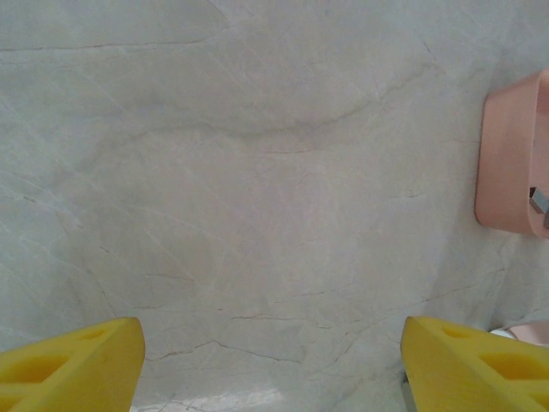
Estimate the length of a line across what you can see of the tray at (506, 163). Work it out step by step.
Actual size ≈ 11.3 cm
Edges: (511, 86), (511, 231)
Size in pixels = 231 - 86 = 145 px
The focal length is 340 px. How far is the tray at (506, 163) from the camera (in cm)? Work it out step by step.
Depth = focal length × actual size / size in pixels = 340 × 11.3 / 145 = 26.5 cm
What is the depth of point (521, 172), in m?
0.245
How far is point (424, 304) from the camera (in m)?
0.255
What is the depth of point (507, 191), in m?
0.255
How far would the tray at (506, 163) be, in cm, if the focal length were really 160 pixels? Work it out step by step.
Depth = focal length × actual size / size in pixels = 160 × 11.3 / 145 = 12.5 cm
